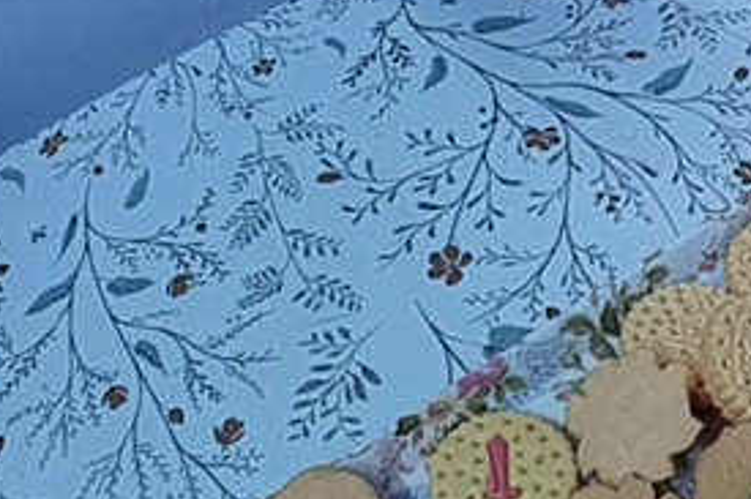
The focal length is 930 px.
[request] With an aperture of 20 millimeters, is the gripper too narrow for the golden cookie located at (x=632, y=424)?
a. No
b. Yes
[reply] b
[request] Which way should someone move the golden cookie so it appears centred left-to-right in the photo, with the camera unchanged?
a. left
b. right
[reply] a
